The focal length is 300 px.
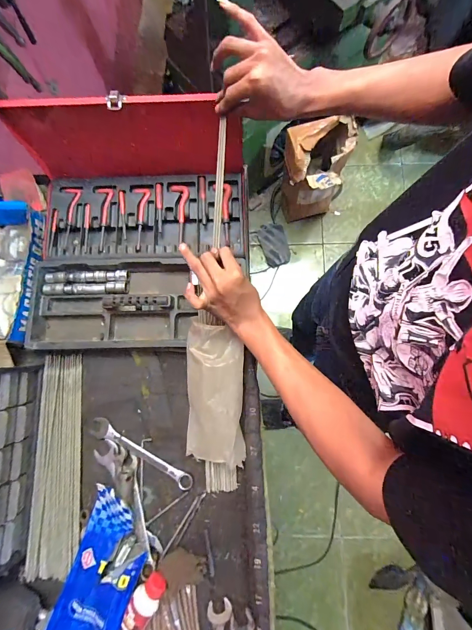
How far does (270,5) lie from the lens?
0.783 metres

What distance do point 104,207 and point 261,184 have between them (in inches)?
35.75

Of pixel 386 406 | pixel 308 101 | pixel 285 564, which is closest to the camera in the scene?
pixel 386 406

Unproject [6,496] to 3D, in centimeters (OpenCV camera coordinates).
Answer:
(-34.1, 26.7, 47.0)

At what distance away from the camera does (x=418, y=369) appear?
273mm

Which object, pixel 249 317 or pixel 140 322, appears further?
pixel 140 322

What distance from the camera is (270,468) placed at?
48.75 inches

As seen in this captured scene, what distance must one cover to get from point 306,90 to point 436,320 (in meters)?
0.323

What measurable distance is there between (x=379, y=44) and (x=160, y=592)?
50.12 inches

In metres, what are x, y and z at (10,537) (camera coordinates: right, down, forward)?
(-0.336, 0.329, 0.477)

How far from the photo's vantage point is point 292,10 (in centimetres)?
79.1

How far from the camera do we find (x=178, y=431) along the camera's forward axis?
1.749ft

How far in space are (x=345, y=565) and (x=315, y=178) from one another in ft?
4.632

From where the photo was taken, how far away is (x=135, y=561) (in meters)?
0.466

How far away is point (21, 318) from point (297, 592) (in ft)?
4.303

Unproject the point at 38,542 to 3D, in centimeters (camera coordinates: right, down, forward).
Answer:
(-32.1, 36.7, 51.9)

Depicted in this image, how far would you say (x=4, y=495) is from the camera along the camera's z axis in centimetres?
46.7

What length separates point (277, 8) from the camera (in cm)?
78.9

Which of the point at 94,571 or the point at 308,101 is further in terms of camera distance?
the point at 94,571

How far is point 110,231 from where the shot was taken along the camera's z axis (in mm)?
568

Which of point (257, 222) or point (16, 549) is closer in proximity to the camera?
point (16, 549)

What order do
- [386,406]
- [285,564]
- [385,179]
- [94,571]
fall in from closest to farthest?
[386,406]
[94,571]
[285,564]
[385,179]

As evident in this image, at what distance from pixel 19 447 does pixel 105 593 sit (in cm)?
24.9
